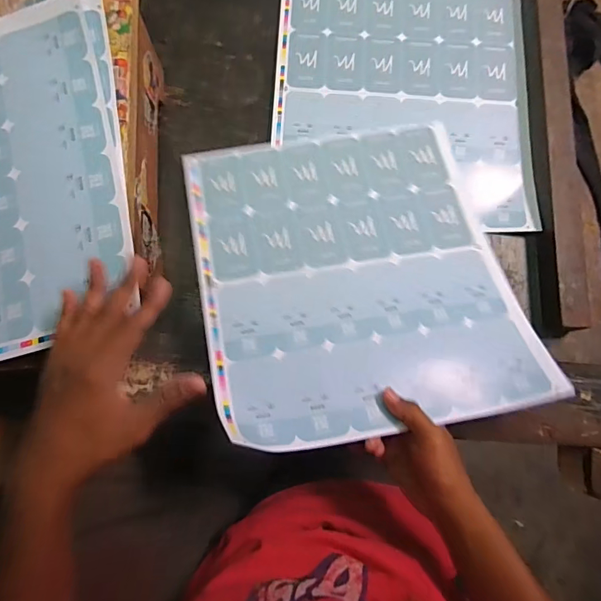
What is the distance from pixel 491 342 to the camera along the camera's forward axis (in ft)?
1.644

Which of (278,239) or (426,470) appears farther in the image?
(278,239)

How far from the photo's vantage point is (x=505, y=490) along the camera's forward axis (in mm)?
1288

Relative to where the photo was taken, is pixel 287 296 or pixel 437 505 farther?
pixel 287 296

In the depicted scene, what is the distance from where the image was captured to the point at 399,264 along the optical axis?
0.542 meters

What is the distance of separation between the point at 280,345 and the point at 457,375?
7.55 inches

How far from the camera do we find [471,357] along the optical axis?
49.2cm

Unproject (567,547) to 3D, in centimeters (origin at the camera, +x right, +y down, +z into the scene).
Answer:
(74.2, 68.6, 127.2)

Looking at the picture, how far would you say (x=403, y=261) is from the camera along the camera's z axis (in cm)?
54.3

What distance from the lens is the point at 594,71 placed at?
0.655 metres

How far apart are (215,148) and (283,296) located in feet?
0.778

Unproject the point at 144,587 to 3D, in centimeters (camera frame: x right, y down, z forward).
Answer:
(-17.5, 32.3, 50.1)

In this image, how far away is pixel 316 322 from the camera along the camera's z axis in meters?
0.491

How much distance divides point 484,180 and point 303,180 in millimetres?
251

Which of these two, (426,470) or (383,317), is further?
(383,317)

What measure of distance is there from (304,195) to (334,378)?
24.3 centimetres

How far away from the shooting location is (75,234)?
0.416 meters

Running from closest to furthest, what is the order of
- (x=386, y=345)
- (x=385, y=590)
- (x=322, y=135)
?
(x=385, y=590) → (x=386, y=345) → (x=322, y=135)

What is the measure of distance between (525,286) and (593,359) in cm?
12.3

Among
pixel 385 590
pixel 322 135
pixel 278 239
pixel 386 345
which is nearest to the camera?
pixel 385 590

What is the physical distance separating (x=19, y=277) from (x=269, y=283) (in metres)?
0.251

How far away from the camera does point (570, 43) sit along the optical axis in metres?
0.637

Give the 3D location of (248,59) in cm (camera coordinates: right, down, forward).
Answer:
(-7.6, -34.9, 62.7)
